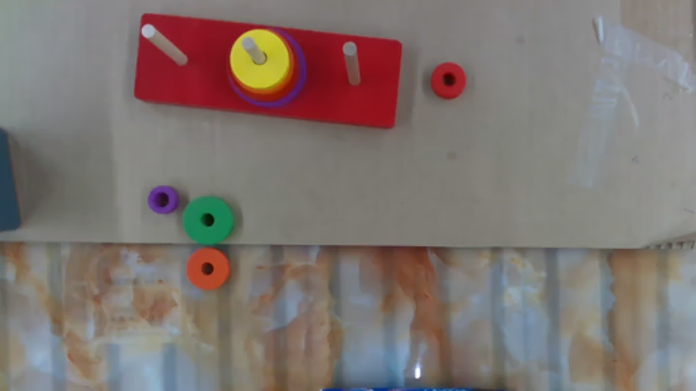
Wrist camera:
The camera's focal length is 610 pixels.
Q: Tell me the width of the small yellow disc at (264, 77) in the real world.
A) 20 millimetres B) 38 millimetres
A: B
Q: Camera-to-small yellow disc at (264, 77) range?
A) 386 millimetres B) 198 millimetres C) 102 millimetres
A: A
